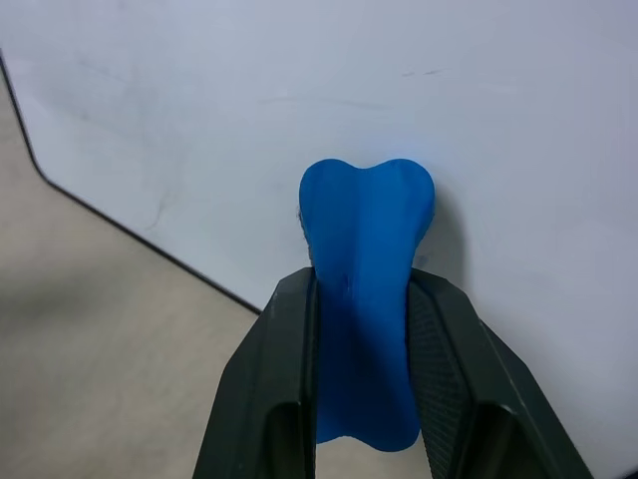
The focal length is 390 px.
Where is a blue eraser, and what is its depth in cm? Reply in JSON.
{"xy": [366, 219], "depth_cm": 9.0}
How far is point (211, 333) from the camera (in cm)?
16.7
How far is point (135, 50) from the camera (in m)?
0.14
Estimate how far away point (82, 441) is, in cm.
14.7
